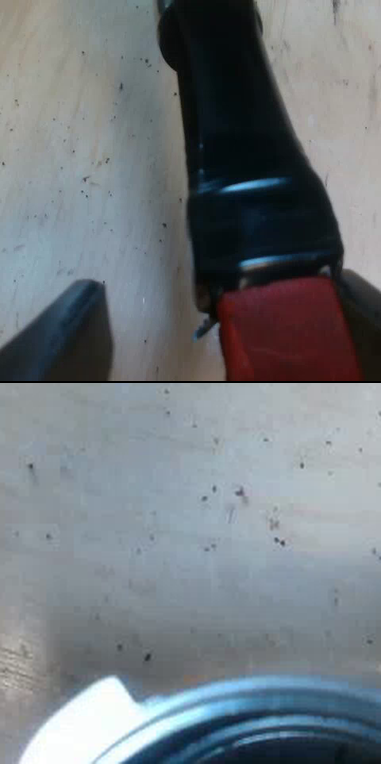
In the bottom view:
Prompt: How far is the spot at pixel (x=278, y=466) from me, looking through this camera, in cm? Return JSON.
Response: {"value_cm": 23.5}

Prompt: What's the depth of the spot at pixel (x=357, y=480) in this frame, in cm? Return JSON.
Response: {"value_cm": 22.8}

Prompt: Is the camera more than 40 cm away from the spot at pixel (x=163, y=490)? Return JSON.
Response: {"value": false}

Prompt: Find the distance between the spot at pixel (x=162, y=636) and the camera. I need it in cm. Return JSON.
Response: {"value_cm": 25.0}

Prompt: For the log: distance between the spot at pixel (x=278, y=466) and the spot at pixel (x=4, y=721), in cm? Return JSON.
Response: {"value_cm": 9.8}

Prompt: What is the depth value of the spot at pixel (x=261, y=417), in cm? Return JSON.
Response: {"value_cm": 23.6}

